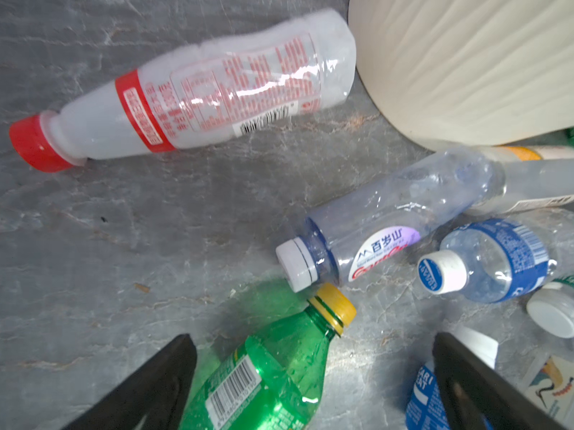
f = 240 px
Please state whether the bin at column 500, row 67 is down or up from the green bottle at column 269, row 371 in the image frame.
up
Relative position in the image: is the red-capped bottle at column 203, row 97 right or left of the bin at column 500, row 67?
left
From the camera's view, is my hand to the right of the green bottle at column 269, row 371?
yes
